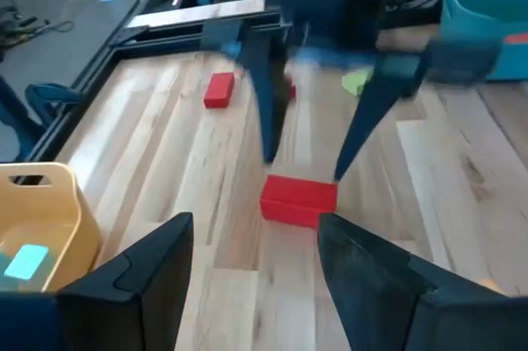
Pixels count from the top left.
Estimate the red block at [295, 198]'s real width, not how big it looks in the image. 3.9 cm
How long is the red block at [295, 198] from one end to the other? 5.9 cm
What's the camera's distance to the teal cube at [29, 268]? 27.1 cm
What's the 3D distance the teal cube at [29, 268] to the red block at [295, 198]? 22.8 cm
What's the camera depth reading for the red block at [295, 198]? 27.0 cm
